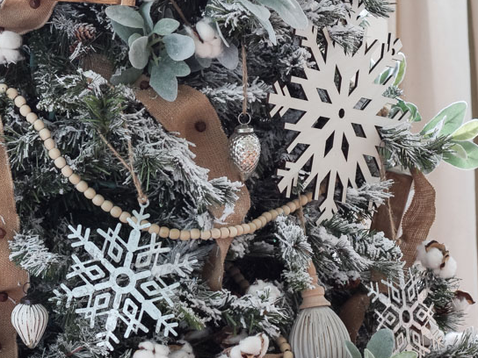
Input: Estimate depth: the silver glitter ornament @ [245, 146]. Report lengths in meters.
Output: roughly 1.463 m
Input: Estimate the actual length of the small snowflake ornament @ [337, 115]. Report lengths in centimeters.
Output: roughly 24.2 cm
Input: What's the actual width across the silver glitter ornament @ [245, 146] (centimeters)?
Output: roughly 3.6 cm
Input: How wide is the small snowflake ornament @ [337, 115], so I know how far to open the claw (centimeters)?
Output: roughly 16.8 cm
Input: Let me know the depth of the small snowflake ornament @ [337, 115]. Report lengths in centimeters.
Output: roughly 159.0 cm
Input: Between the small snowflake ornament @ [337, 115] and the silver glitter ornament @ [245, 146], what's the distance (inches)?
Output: roughly 7.0 in
